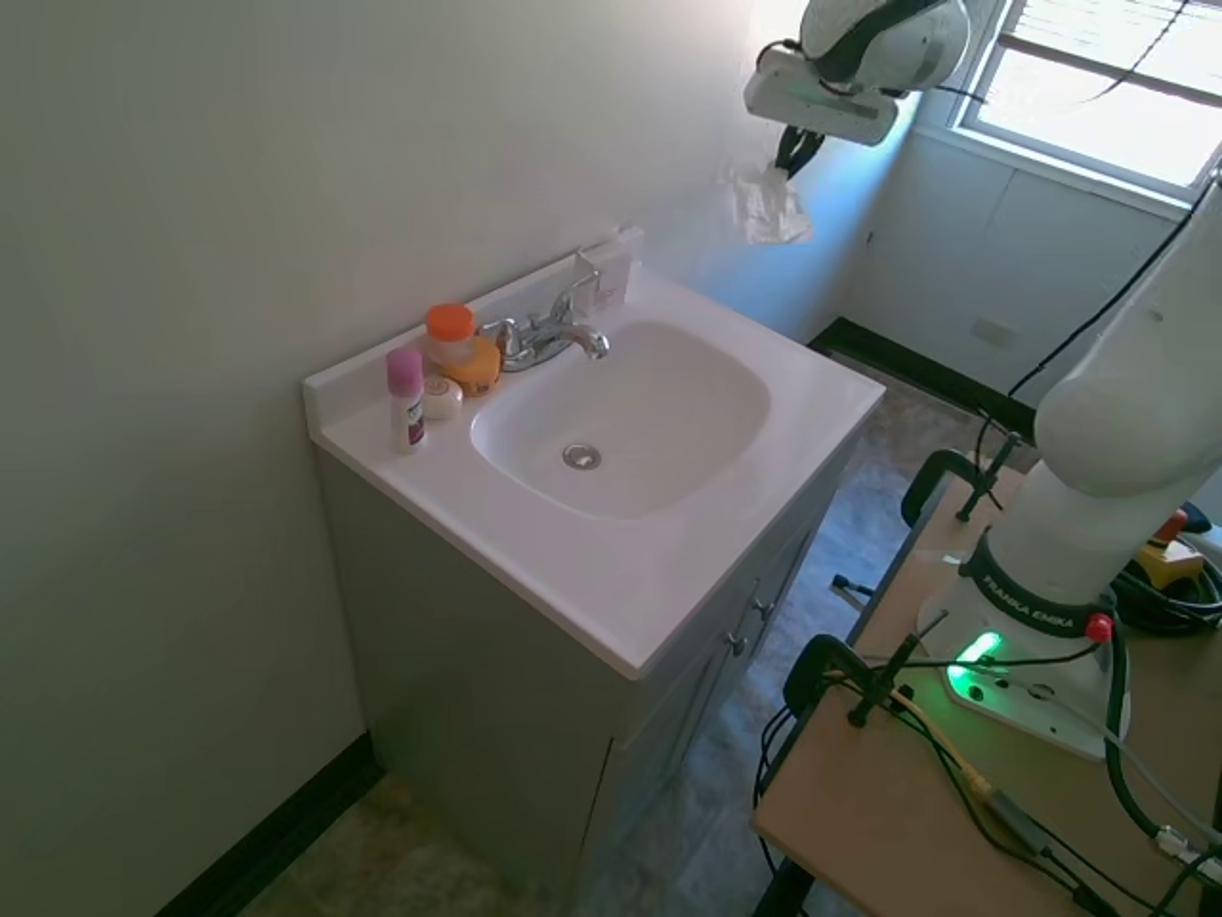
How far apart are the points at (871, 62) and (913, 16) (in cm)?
7.4
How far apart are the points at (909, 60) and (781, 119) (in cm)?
21.4
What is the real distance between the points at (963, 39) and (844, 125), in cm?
20.6
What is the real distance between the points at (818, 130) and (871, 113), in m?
0.067
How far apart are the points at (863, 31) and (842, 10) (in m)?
0.033
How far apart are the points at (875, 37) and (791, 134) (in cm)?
27.0
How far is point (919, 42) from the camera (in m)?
0.760
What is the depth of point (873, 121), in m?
0.966
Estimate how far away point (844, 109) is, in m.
0.953
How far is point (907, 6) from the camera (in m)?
0.676
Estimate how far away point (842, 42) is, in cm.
73.9
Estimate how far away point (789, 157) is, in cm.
102.2
